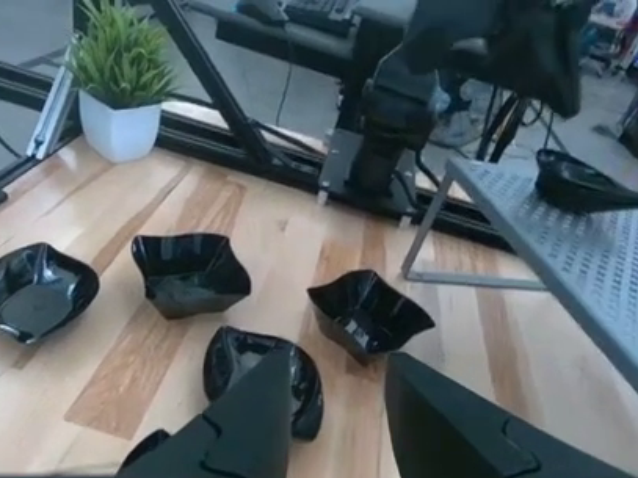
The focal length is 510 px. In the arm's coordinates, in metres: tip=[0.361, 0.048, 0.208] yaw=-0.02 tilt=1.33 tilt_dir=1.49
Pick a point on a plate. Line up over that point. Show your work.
Plate: pixel (232, 358)
Spot straight below the gripper: below the picture
Offset right in the picture ≈ -0.010 m
Offset up in the picture ≈ 0.193 m
Picture right, in the arm's axes = (cos(yaw), sin(yaw)) = (cos(-0.02), sin(-0.02)) = (1.000, -0.020)
Picture up, in the arm's axes = (-sin(yaw), cos(yaw)) = (0.020, 1.000)
Move = offset right × picture right + offset up × picture up = -0.010 × (1.000, -0.020) + 0.193 × (0.020, 1.000) = (-0.006, 0.193) m
New position = tip + move = (0.361, 0.048) + (-0.006, 0.193) = (0.355, 0.241) m
Distance to move = √((-0.006)² + 0.193²) = 0.193 m
Lined up to begin with (within 0.02 m)? 0.193 ≥ 0.02, so no
